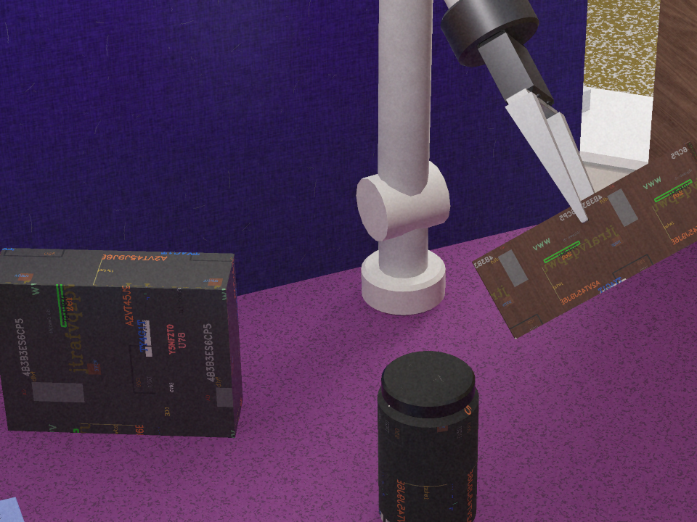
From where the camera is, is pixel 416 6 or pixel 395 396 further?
pixel 416 6

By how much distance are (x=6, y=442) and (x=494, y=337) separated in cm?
46.8

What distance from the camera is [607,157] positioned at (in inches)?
98.05

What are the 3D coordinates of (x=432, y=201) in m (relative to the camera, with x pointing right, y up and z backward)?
(0.079, 0.057, -1.829)

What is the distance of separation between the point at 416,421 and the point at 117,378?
0.305 m

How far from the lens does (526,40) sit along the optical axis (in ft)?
5.255

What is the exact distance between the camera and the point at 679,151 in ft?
4.879

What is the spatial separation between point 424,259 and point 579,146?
0.434 metres

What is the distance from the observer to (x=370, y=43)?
205.6 centimetres

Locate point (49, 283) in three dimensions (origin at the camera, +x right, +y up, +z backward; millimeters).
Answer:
(-254, -19, -1646)

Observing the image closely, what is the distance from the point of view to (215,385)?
168.8 centimetres

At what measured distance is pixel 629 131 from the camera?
2541mm

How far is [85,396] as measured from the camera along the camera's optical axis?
1.705 m

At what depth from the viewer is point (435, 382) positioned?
5.059 feet

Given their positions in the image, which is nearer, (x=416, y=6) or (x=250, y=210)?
(x=416, y=6)

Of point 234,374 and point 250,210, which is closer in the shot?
point 234,374

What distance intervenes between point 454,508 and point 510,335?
30.7 cm

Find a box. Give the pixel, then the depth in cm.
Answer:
(120, 342), 167.1 cm
